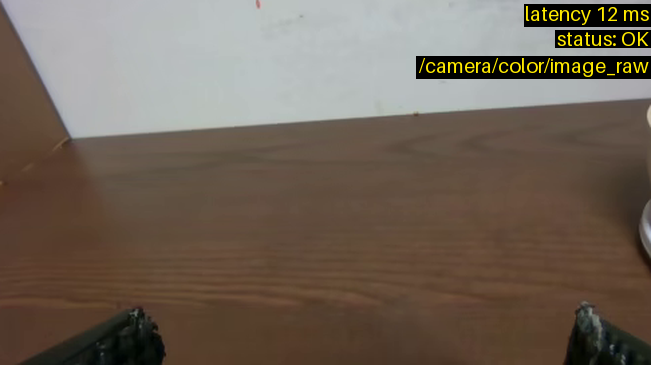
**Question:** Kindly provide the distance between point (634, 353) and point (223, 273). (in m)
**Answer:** ~0.333 m

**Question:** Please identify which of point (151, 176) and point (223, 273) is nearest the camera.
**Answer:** point (223, 273)

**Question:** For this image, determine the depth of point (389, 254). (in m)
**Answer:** ~0.358 m

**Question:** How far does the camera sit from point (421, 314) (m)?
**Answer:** ~0.298 m

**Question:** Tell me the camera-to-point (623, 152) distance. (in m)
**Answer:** ~0.428 m

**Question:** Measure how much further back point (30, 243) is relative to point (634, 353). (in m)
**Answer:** ~0.386 m

